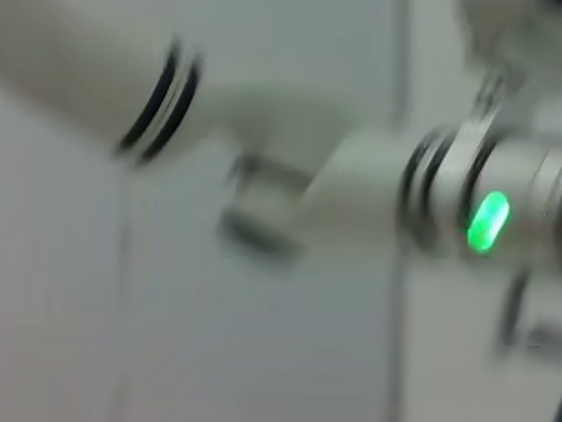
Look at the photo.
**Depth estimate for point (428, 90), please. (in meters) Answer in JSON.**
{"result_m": 1.358}

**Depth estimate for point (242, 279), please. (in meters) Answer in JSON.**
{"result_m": 1.425}

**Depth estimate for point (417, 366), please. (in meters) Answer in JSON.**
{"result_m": 1.382}

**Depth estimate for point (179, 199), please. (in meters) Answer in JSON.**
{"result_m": 1.413}

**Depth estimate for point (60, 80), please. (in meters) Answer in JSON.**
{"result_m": 0.490}

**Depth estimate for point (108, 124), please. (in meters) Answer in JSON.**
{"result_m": 0.505}

